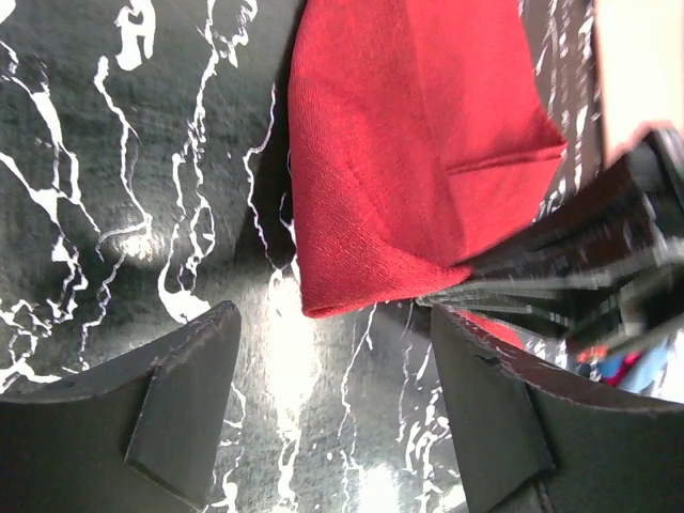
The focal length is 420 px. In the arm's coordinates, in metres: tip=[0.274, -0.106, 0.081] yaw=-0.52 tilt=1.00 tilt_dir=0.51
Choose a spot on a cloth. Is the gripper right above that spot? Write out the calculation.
Cloth: pixel (425, 144)
Going straight down, the gripper lands at: (245, 291)
Offset right in the image: about 0.113 m
Offset up in the image: about 0.086 m
Image right, in the arm's axes = (cos(yaw), sin(yaw)) = (cos(-0.52), sin(-0.52)) = (0.868, -0.497)
Image up, in the arm's axes = (-sin(yaw), cos(yaw)) = (0.497, 0.868)
Move = offset right * image right + offset up * image up = 0.113 * (0.868, -0.497) + 0.086 * (0.497, 0.868) = (0.141, 0.018) m
Goal = tip + move = (0.274, -0.106) + (0.141, 0.018) = (0.415, -0.088) m
Length of the move = sqrt(0.141^2 + 0.018^2) = 0.142 m
Lined up (within 0.02 m)? 0.142 >= 0.02, so no
